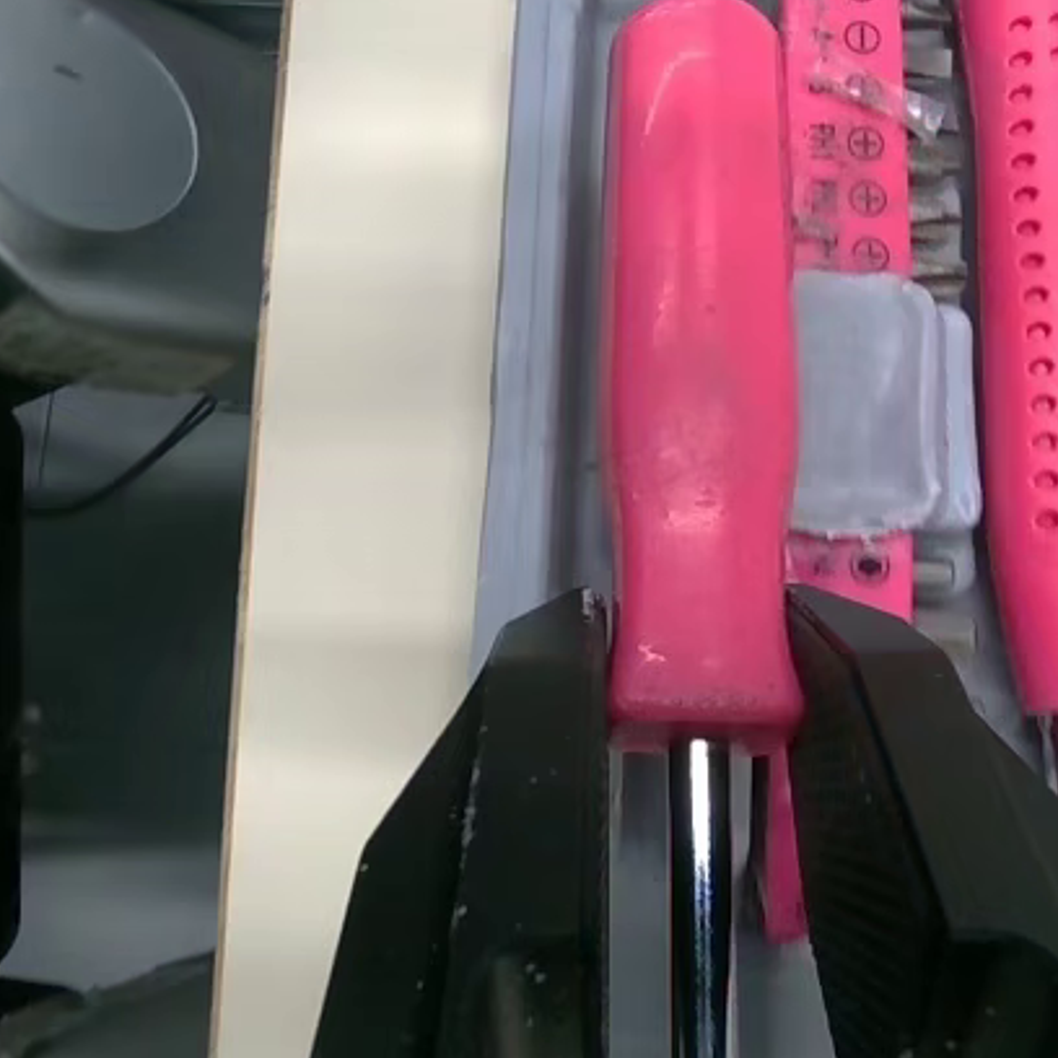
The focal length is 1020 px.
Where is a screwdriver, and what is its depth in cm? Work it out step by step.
Location: (696, 258)
Edge pixels: (617, 571), (781, 569)
Span in the image = √((781 - 617)² + (571 - 569)²) = 164 px
True span ≈ 1.5 cm
Depth = focal length · true span / span in the image = 1020 · 1.5 / 164 = 9.3 cm
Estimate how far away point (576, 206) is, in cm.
13.1
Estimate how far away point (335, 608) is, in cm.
13.5
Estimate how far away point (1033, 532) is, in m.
0.12
